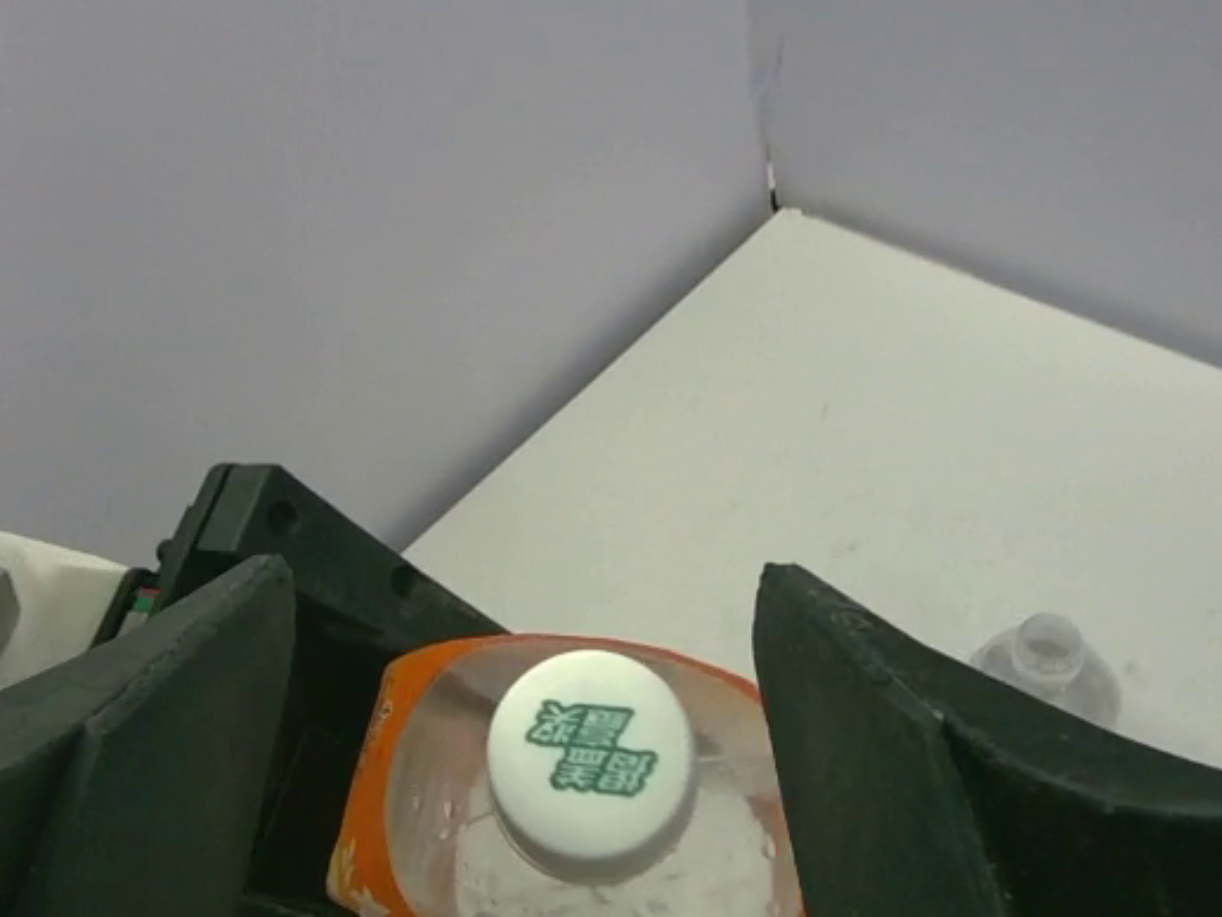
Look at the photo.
### To get to the bottle at column 1038, row 658, must the white cap at column 587, row 736 move right or left in the picture?
right

### is the white cap at column 587, row 736 narrow enough for a gripper opening of 0.04 m?
yes

### to bring the white cap at column 587, row 736 to the bottle at column 1038, row 658, closer to camera or farther from camera?
farther

